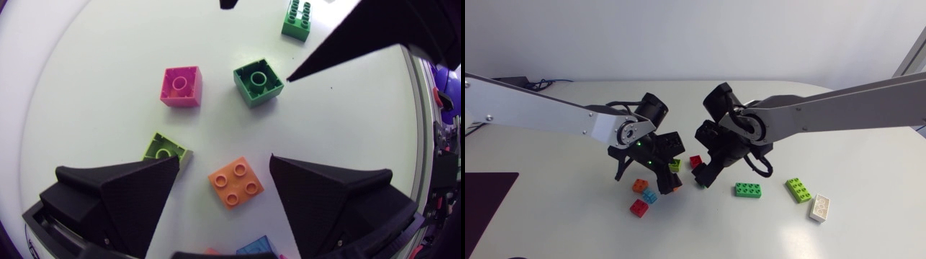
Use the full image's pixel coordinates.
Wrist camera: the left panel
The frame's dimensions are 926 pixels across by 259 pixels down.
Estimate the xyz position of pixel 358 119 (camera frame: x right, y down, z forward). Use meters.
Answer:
(0.145, 0.003, 0.131)

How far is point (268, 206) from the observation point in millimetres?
120

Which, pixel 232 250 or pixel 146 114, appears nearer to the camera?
pixel 232 250

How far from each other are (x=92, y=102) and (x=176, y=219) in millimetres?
179

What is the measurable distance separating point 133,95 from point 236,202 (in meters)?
0.149

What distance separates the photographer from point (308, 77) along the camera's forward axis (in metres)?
0.148

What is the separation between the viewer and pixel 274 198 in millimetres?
122

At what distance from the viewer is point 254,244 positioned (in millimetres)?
105

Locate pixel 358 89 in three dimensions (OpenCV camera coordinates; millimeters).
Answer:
(159, -33, 140)

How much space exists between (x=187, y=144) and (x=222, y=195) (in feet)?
0.185

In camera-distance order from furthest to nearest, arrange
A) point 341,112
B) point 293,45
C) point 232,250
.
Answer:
point 293,45 > point 341,112 > point 232,250

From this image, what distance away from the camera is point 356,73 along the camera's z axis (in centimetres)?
14.5

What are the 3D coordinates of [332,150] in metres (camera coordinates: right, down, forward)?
(0.102, 0.032, 0.127)

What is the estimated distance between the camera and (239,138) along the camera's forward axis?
13.9cm

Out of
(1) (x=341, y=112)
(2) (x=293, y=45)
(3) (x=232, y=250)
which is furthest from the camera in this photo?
(2) (x=293, y=45)

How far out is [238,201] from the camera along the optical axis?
4.16 inches

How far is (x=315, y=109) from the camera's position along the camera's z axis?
13.9 cm

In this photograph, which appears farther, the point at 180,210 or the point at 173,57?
the point at 173,57

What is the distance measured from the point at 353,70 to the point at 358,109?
0.166 ft

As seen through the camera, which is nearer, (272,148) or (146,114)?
(272,148)

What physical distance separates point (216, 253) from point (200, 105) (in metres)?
0.139

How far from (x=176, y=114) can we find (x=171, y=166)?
0.210ft

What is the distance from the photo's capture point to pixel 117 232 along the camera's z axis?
39 millimetres
